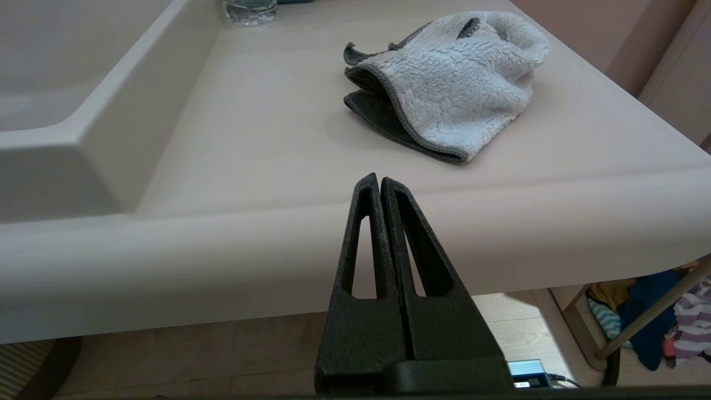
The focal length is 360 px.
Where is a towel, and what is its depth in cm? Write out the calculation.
Position in the image: (444, 83)
Opposite edges: (360, 116), (539, 65)
Apparent size = sqrt((539 - 360)^2 + (116 - 65)^2) = 186 px
Actual size: about 13.4 cm
Distance = focal length * actual size / apparent size = 360 * 13.4 / 186 = 25.9 cm
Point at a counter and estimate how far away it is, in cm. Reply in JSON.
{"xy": [250, 139], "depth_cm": 27.2}
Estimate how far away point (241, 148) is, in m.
0.265
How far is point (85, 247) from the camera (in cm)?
20.2
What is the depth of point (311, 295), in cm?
22.1
